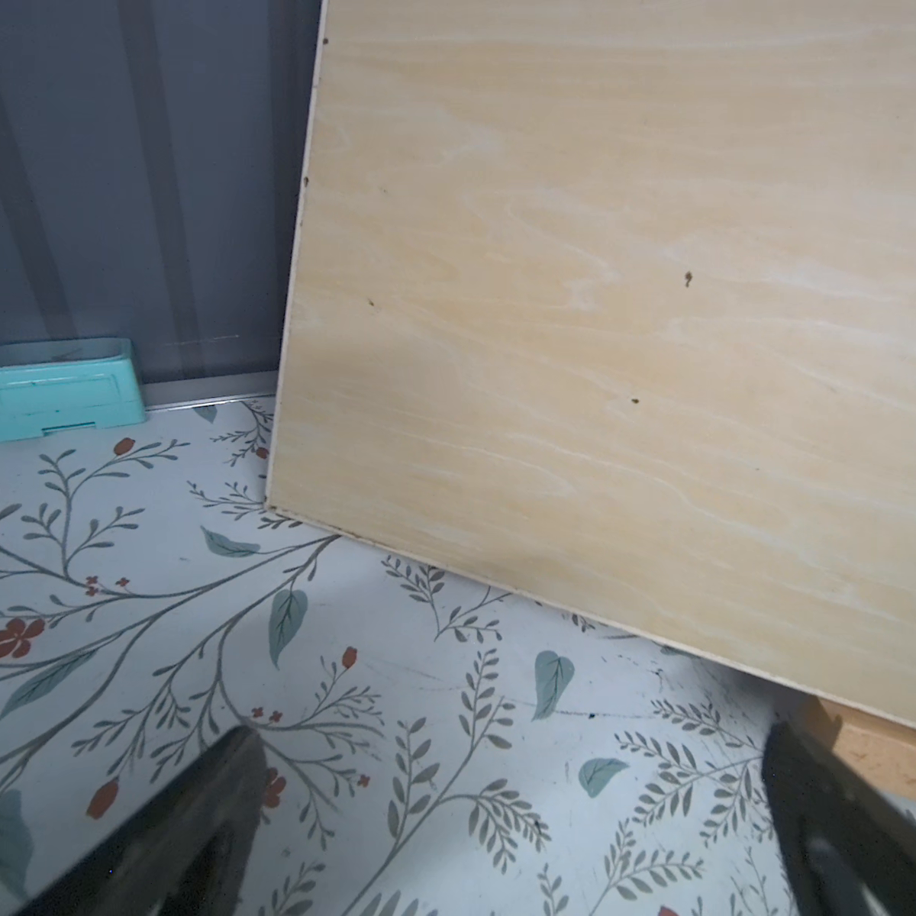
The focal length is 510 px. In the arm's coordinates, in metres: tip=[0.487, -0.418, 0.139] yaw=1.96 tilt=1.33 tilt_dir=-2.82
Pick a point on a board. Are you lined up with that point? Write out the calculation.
Board: at (762, 351)
Where the gripper would land if lowered vertically: (416, 895)
Offset right in the image ≈ 0.079 m
Offset up in the image ≈ 0.114 m
Image right, in the arm's axes = (cos(yaw), sin(yaw)) = (cos(1.96), sin(1.96)) = (-0.379, 0.925)
Image up, in the arm's axes = (-sin(yaw), cos(yaw)) = (-0.925, -0.379)
Move = offset right · image right + offset up · image up = 0.079 · (-0.379, 0.925) + 0.114 · (-0.925, -0.379) = (-0.135, 0.030) m
New position = tip + move = (0.487, -0.418) + (-0.135, 0.030) = (0.352, -0.388) m
Length of the move = √((-0.135)² + 0.030²) = 0.138 m
Lined up (within 0.02 m)? 0.138 ≥ 0.02, so no
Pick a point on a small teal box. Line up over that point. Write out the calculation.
Small teal box: at (45, 386)
Where the gripper would land if lowered vertically: (416, 895)
Offset right in the image ≈ -0.192 m
Offset up in the image ≈ 0.153 m
Image right, in the arm's axes = (cos(yaw), sin(yaw)) = (cos(1.96), sin(1.96)) = (-0.379, 0.925)
Image up, in the arm's axes = (-sin(yaw), cos(yaw)) = (-0.925, -0.379)
Move = offset right · image right + offset up · image up = -0.192 · (-0.379, 0.925) + 0.153 · (-0.925, -0.379) = (-0.069, -0.236) m
New position = tip + move = (0.487, -0.418) + (-0.069, -0.236) = (0.418, -0.654) m
Length of the move = √((-0.069)² + (-0.236)²) = 0.246 m
Lined up to begin with (within 0.02 m)? 0.246 ≥ 0.02, so no
